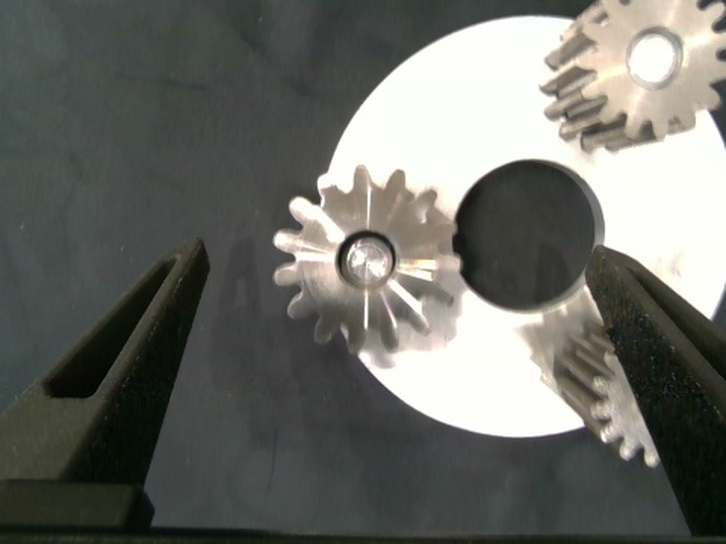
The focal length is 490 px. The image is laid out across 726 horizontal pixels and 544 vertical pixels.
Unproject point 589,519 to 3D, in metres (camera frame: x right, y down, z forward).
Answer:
(0.085, 0.094, 0.185)

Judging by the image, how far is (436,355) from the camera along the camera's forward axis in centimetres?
17.3

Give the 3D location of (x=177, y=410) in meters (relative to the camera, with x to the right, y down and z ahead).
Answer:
(-0.067, 0.050, 0.176)

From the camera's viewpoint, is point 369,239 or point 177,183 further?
point 177,183

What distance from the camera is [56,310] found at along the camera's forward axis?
170 millimetres

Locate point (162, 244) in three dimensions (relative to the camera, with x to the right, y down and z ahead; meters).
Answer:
(-0.069, -0.010, 0.168)

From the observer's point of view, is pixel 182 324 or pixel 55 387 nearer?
pixel 55 387

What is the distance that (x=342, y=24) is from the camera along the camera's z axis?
0.524ft

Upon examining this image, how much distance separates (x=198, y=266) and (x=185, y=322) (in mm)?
15

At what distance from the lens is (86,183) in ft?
0.541

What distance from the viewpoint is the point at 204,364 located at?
174 mm

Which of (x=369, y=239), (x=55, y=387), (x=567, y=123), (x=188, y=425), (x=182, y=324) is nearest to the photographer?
(x=55, y=387)

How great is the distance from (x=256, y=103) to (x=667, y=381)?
140mm

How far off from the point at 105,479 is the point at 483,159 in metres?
0.137

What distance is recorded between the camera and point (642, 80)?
5.23 inches

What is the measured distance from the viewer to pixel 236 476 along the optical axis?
18.1cm

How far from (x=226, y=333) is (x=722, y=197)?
176 mm

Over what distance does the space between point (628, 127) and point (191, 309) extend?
12.4 cm

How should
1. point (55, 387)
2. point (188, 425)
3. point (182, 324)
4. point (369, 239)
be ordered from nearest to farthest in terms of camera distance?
point (55, 387) → point (182, 324) → point (369, 239) → point (188, 425)

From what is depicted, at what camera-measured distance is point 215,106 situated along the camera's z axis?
0.533 ft

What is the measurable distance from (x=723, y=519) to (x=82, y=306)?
0.601 feet

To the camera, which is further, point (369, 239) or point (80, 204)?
point (80, 204)

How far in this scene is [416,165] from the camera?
0.161 m
